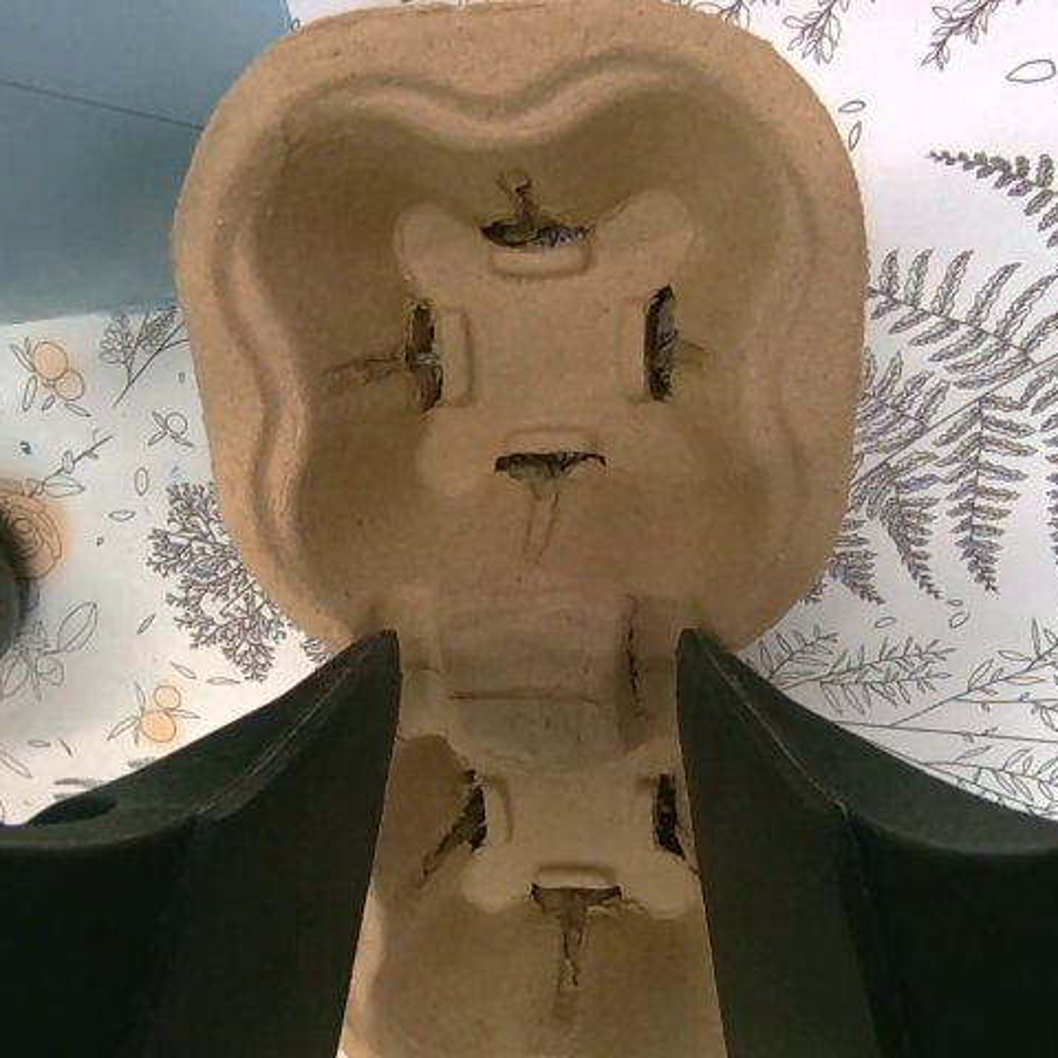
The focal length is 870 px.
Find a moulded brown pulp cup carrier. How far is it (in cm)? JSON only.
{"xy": [521, 263], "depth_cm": 16.6}
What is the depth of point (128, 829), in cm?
6.4
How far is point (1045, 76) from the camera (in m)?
0.167
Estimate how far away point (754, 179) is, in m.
0.127
